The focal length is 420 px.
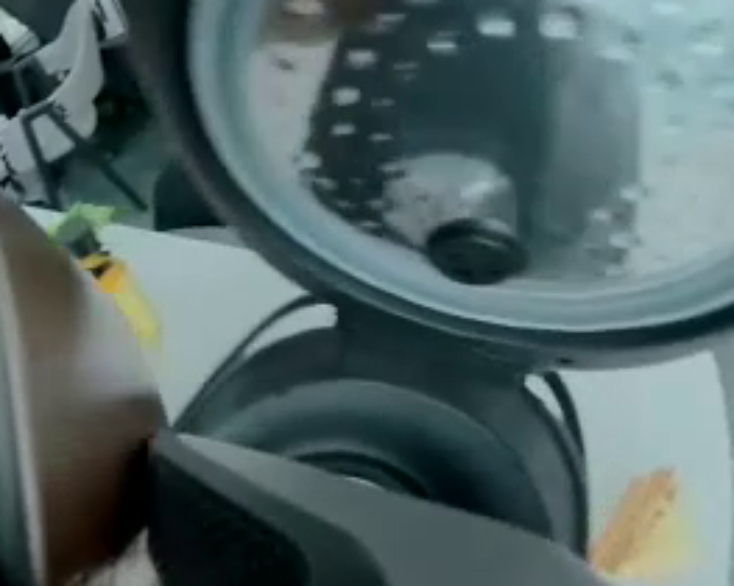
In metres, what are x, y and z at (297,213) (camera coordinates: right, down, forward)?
(-0.033, -0.040, 0.213)

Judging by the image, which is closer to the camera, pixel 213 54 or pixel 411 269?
pixel 213 54

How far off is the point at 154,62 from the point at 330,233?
0.410 feet

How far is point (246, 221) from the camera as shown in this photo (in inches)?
8.17

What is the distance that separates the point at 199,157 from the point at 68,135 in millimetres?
1268

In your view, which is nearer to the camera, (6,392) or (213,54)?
(6,392)

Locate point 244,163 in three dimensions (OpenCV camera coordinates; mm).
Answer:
(-52, -59, 181)

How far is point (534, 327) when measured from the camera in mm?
246

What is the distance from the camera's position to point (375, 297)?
25.2cm

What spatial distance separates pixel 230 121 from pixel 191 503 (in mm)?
142

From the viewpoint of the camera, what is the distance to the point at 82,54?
943 mm

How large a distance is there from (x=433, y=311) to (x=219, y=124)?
0.510 ft

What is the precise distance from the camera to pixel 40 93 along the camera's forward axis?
117.1 centimetres

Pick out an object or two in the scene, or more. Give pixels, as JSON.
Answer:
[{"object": "raised lid", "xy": [548, 6]}]

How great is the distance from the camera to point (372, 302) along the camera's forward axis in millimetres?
257

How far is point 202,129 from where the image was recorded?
0.519 ft

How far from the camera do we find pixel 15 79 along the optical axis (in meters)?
1.086
